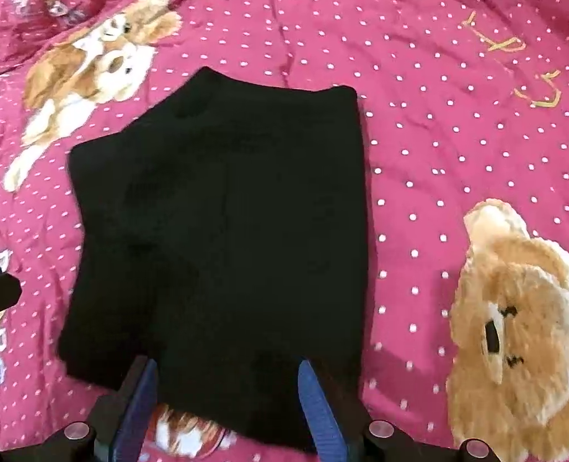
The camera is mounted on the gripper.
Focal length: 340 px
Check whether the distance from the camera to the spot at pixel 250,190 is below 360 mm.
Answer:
Yep.
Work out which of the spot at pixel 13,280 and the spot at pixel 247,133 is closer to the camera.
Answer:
The spot at pixel 13,280.
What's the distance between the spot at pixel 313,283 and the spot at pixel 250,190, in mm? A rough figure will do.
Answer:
66 mm.
